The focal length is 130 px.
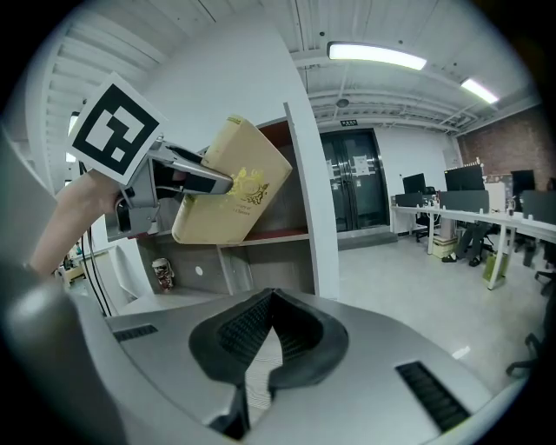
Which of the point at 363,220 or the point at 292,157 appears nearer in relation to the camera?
the point at 292,157

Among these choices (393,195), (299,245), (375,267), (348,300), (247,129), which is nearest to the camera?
(247,129)

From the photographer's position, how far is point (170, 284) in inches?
22.01

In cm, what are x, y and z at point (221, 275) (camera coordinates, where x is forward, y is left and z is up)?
(52.0, 24.8, -23.0)

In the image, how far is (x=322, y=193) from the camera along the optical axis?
1.256 feet

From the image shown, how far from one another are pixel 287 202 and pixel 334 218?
154mm

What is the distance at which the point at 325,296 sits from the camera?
419 millimetres

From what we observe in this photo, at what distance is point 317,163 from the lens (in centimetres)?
37.4

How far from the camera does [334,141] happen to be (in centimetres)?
236.9

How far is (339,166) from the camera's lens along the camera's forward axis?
2.45 m

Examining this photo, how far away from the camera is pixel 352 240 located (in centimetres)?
265.3

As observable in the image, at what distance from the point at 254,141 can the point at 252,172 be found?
0.163ft

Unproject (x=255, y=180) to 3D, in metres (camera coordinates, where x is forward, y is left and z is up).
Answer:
(0.217, 0.039, 0.072)

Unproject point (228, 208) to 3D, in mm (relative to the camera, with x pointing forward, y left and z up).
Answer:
(217, 85, 24)

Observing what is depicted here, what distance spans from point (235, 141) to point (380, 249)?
293.5 centimetres

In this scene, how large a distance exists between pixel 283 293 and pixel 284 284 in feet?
1.32

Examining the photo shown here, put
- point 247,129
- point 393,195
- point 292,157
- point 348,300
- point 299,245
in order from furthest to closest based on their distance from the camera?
point 393,195 > point 348,300 > point 299,245 > point 292,157 > point 247,129

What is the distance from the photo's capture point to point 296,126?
0.37m

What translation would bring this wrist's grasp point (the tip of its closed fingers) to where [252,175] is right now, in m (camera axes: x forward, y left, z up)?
(0.098, 0.036, 0.130)

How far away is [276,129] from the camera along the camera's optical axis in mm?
274

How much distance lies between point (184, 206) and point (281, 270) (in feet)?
1.23

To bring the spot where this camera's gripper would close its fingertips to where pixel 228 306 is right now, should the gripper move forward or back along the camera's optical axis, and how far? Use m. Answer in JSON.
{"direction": "back", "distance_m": 0.034}

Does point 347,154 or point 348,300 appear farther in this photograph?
point 347,154

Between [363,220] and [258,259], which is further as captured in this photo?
[363,220]

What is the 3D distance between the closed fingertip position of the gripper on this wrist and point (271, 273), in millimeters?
380

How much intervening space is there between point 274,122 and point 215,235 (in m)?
0.27

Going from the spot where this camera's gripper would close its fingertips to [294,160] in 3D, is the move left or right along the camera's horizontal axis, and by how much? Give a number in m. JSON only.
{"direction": "right", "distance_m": 0.057}
